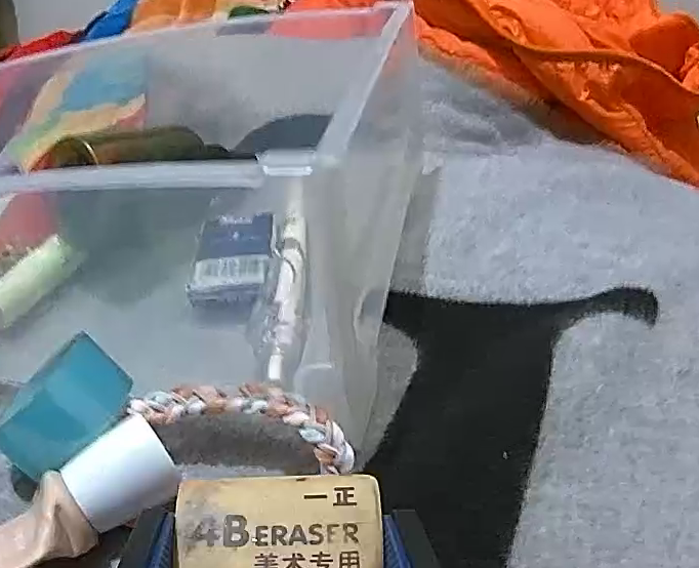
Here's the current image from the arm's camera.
Of the point at (262, 352) and the point at (273, 56), the camera is closer to the point at (262, 352).
The vector from the point at (32, 232) to the point at (262, 352) has a length of 6.3 centimeters.
The distance of the point at (273, 56) from the point at (497, 314) is about 14.8 centimeters.
Measured in 3D, the distance from the point at (332, 157) to the point at (219, 528) is 7.3 centimeters.
Between the point at (295, 154) and the point at (332, 157), the more distant from the lens is the point at (295, 154).
Measured from the camera, the closer of the point at (32, 232) and the point at (497, 314) is the point at (32, 232).
The point at (219, 528) has a depth from the camera of 11.1 centimeters.
